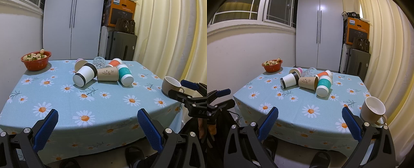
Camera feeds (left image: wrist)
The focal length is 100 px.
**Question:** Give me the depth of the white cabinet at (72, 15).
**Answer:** 127.6cm.

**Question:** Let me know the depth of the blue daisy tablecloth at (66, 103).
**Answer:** About 29.4cm.

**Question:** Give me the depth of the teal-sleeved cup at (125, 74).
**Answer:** 41.7cm from the camera.

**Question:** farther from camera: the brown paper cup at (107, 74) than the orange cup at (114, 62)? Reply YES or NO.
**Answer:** NO

